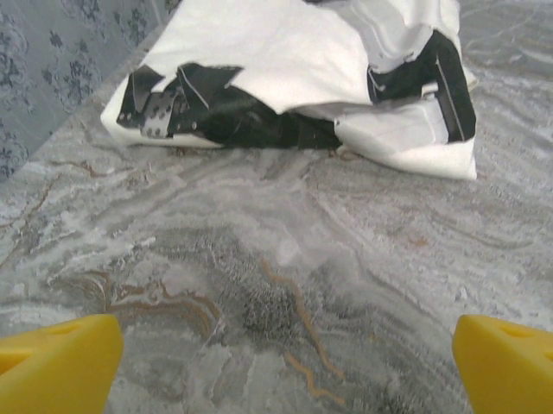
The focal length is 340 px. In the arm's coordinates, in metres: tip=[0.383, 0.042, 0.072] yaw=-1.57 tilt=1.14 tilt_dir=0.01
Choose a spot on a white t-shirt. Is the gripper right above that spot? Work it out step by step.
White t-shirt: pixel (285, 52)
Spot straight below the gripper: (289, 380)
Error right in the image ≈ 0.001 m
Error up in the image ≈ 0.179 m
Image right, in the arm's axes = (cos(yaw), sin(yaw)) = (cos(-1.57), sin(-1.57)) = (0.001, -1.000)
Image up, in the arm's axes = (-sin(yaw), cos(yaw)) = (1.000, 0.001)
Move = error right × image right + error up × image up = 0.001 × (0.001, -1.000) + 0.179 × (1.000, 0.001) = (0.179, -0.001) m
Goal = tip + move = (0.383, 0.042) + (0.179, -0.001) = (0.562, 0.041) m
Distance to move = √(0.179² + (-0.001)²) = 0.179 m
Lined up (within 0.02 m)? 0.179 ≥ 0.02, so no
